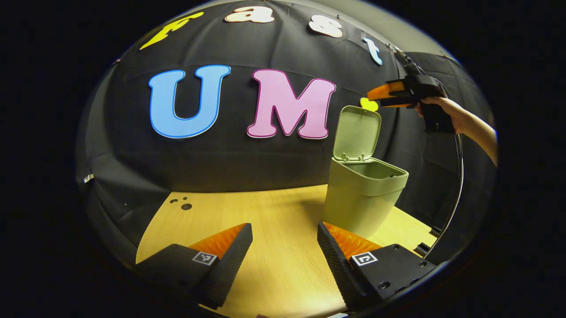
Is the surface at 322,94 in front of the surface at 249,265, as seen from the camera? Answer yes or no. no
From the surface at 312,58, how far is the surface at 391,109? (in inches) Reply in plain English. Close to 25.2 inches.
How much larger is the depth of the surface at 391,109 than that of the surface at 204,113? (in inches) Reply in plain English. The gap is 10.5 inches.
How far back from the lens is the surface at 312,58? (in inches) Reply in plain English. That's 16.4 inches.
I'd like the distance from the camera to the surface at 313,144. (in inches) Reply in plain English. The surface at 313,144 sits about 22.6 inches away.
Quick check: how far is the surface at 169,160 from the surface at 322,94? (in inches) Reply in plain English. Close to 26.9 inches.
